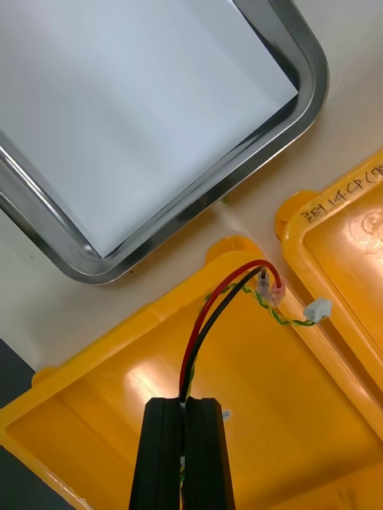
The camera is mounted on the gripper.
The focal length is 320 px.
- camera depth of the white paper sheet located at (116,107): 25.2 cm
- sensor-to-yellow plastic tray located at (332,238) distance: 27.2 cm
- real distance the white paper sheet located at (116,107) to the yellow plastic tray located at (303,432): 37.7 cm
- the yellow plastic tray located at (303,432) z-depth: 34.4 cm
